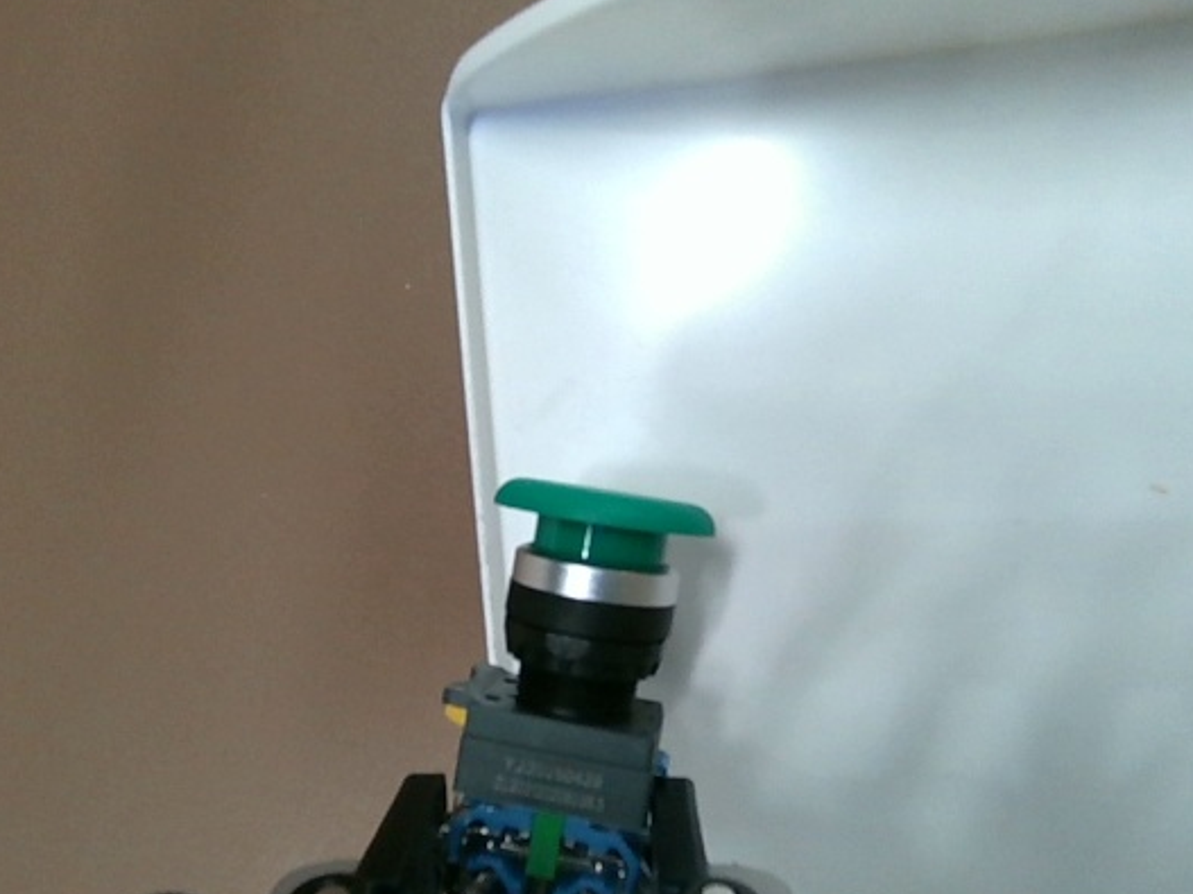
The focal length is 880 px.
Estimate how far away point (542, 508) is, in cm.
14.8
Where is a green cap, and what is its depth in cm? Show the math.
Position in the image: (596, 528)
Edges: (597, 564), (608, 492)
Apparent size = √((608 − 597)² + (564 − 492)²) = 73 px
Real size ≈ 1.3 cm
Depth = focal length × real size / apparent size = 880 × 1.3 / 73 = 15.7 cm
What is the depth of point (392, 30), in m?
0.251
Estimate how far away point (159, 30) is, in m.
0.268
